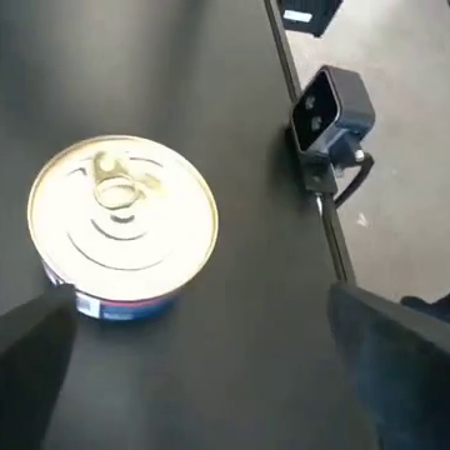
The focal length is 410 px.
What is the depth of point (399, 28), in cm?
197.1
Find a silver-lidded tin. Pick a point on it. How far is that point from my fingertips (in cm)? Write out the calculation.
Where the fingertips would meet: pixel (206, 299), depth ≈ 11.0 cm
Silver-lidded tin: pixel (121, 214), depth ≈ 18.6 cm
Ahead = object depth - fingertip depth = 18.6 - 11.0 = 7.6 cm
Right of the fingertips ≈ -3.2 cm
Down from the fingertips ≈ -2.6 cm
Total distance = sqrt(ahead^2 + right^2 + down^2) = sqrt(7.6^2 + (-3.2)^2 + (-2.6)^2) = 8.6 cm
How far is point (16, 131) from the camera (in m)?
0.245
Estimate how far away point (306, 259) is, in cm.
24.5
